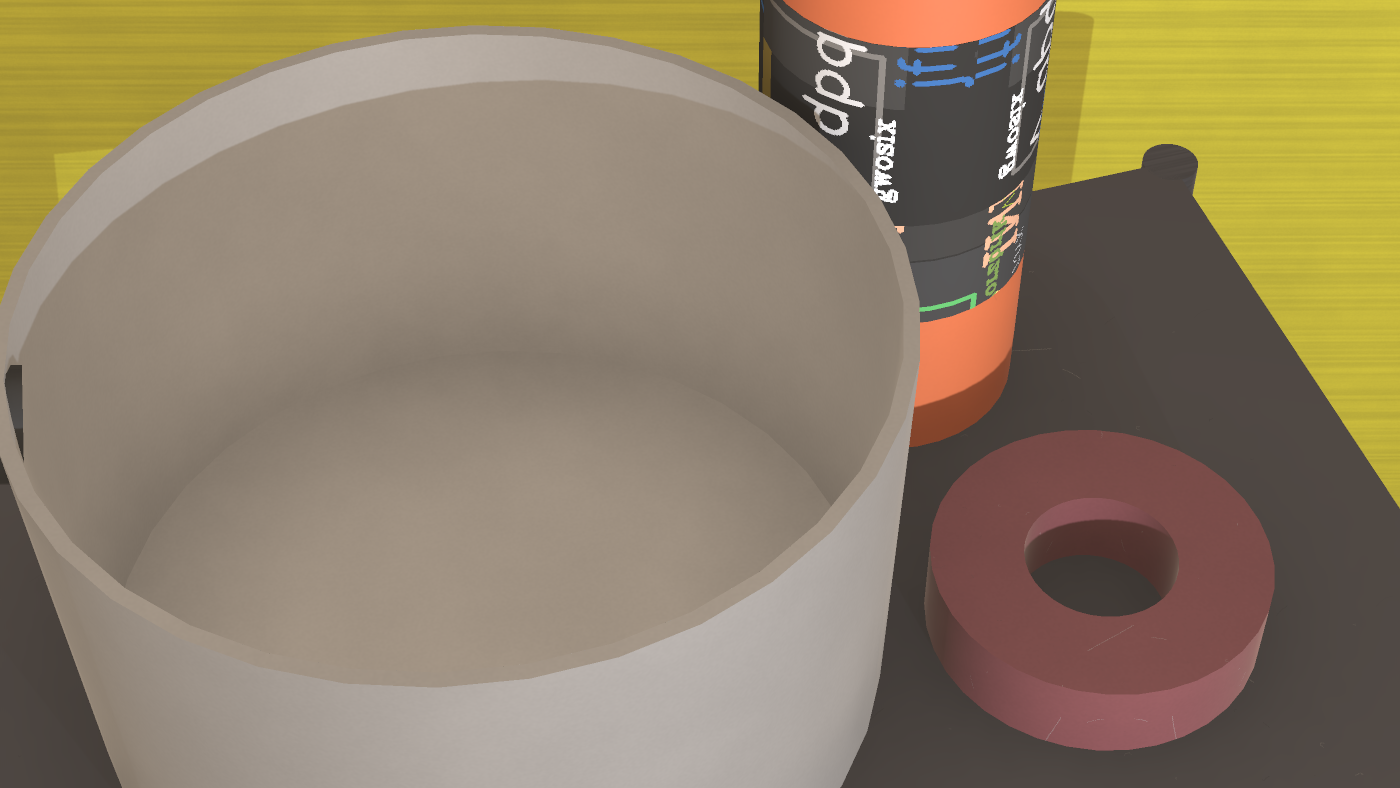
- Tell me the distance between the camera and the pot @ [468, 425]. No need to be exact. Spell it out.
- fifty-five centimetres
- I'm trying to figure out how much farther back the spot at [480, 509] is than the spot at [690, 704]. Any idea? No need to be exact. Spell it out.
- twelve centimetres
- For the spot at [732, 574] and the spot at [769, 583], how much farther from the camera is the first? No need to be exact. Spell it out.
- twelve centimetres
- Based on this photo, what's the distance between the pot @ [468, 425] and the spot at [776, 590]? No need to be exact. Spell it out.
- sixteen centimetres
